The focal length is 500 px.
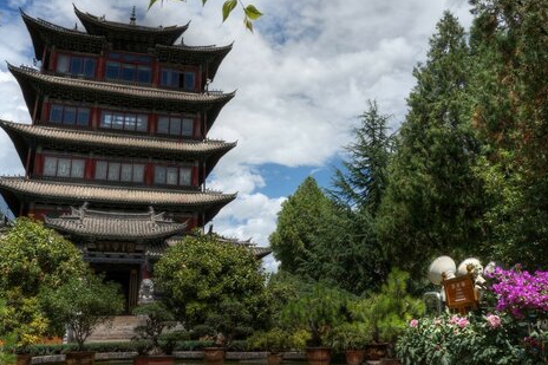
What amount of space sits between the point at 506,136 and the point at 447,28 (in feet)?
32.7

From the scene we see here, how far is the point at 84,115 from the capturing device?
32.0 metres

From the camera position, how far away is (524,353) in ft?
20.6

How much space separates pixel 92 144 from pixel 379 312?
875 inches

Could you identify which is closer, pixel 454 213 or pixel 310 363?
pixel 310 363

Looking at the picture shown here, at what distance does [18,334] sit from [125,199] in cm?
1702

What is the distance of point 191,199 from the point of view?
3006cm

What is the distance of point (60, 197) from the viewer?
28.1 meters

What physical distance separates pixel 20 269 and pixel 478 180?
45.2 feet

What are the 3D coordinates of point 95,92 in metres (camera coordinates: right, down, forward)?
(-10.89, -5.46, 31.39)

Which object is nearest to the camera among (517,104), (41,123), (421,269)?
(517,104)

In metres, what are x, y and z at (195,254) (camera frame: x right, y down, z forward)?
(-2.90, 2.68, 18.79)

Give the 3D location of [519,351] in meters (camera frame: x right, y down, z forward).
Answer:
(3.19, 2.20, 6.39)

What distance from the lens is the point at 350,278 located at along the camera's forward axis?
66.5 feet

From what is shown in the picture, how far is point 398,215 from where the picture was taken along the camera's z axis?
57.4 feet

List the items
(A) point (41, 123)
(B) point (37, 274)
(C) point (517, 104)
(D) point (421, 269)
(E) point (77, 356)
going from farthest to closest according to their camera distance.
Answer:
(A) point (41, 123) > (D) point (421, 269) > (B) point (37, 274) > (E) point (77, 356) > (C) point (517, 104)

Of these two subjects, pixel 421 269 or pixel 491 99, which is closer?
pixel 491 99

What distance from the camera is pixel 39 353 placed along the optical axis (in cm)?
1526

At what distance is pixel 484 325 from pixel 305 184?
38.5m

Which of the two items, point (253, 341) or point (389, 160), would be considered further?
point (389, 160)

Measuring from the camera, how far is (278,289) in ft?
60.2

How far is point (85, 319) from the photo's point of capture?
13.1 meters

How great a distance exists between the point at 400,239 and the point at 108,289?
391 inches
